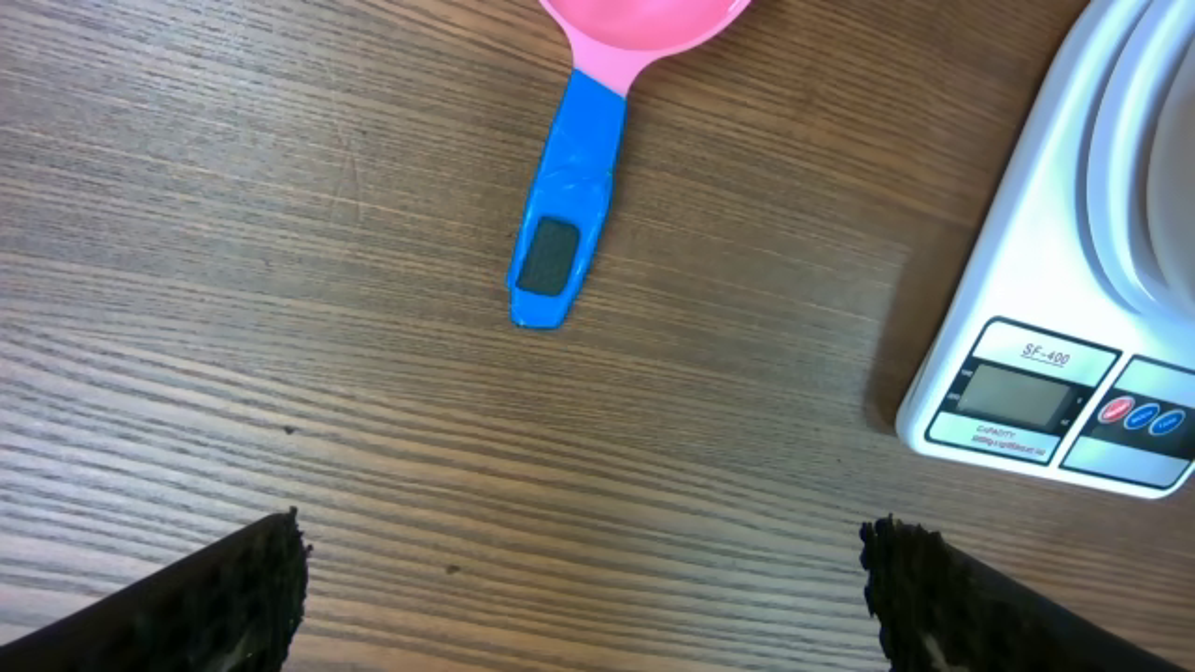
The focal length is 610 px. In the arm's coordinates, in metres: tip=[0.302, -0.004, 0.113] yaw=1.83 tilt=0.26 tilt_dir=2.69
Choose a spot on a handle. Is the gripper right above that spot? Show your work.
Handle: at (562, 224)
Spot straight below the gripper: (535, 342)
Gap right in the picture ≈ 0.007 m
Gap up in the picture ≈ 0.043 m
Picture right, in the arm's axes = (cos(yaw), sin(yaw)) = (cos(1.83), sin(1.83)) = (-0.256, 0.967)
Picture up, in the arm's axes = (-sin(yaw), cos(yaw)) = (-0.967, -0.256)
Move = gap right * picture right + gap up * picture up = 0.007 * (-0.256, 0.967) + 0.043 * (-0.967, -0.256) = (-0.043, -0.004) m
New position = tip + move = (0.302, -0.004) + (-0.043, -0.004) = (0.259, -0.008) m
Length of the move = sqrt((-0.043)^2 + (-0.004)^2) = 0.043 m
Lined up (within 0.02 m)? 0.043 >= 0.02, so no
